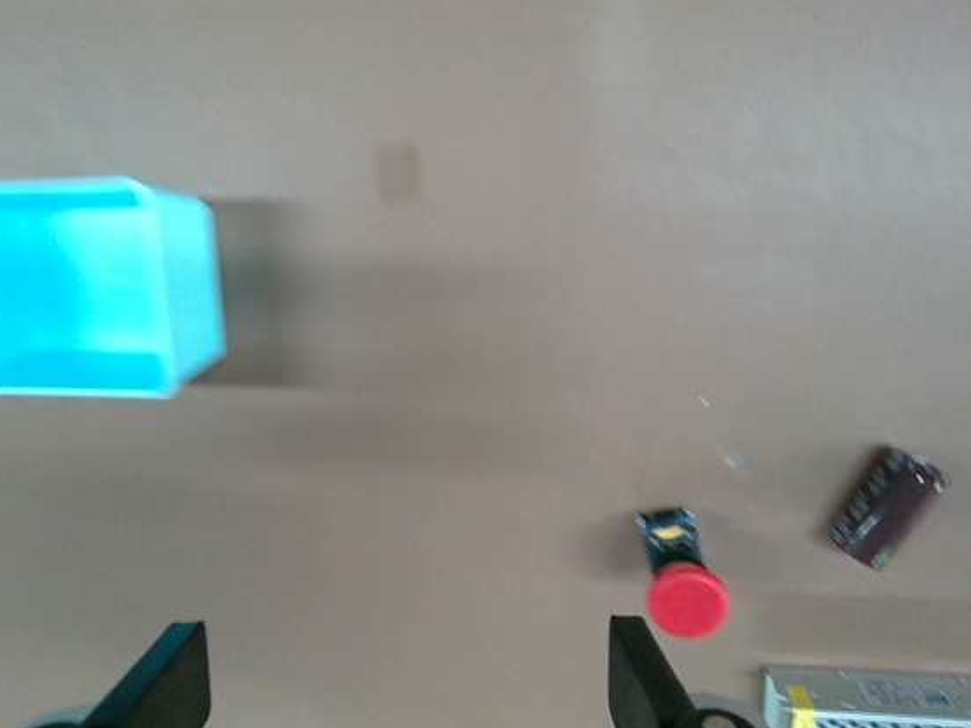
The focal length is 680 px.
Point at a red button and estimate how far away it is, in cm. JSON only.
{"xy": [688, 597], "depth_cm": 32.5}
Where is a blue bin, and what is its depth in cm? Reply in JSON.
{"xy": [74, 287], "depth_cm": 42.1}
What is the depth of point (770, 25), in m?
0.329
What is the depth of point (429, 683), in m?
0.448
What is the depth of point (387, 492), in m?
0.420
